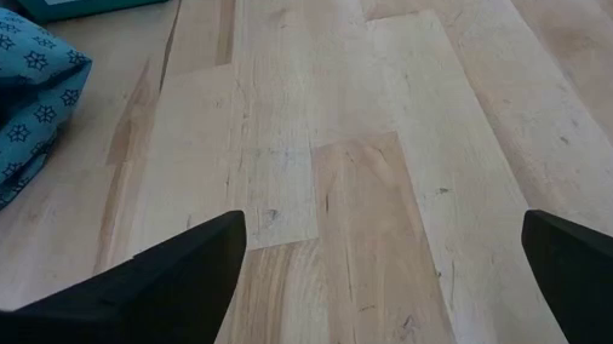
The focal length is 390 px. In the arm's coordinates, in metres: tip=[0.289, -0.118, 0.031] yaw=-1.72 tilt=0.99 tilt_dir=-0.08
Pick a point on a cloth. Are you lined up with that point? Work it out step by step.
Cloth: pixel (23, 69)
Where the gripper would land if lowered vertically: (394, 284)
Gap right in the image: about -0.173 m
Gap up in the image: about 0.098 m
Image right, in the arm's axes = (cos(yaw), sin(yaw)) = (cos(-1.72), sin(-1.72)) = (-0.149, -0.989)
Image up, in the arm's axes = (-sin(yaw), cos(yaw)) = (0.989, -0.149)
Move = gap right * image right + gap up * image up = -0.173 * (-0.149, -0.989) + 0.098 * (0.989, -0.149) = (0.123, 0.156) m
Target = tip + move = (0.289, -0.118) + (0.123, 0.156) = (0.412, 0.038) m
Distance to move = sqrt(0.123^2 + 0.156^2) = 0.199 m
Lined up (within 0.02 m)? 0.199 >= 0.02, so no
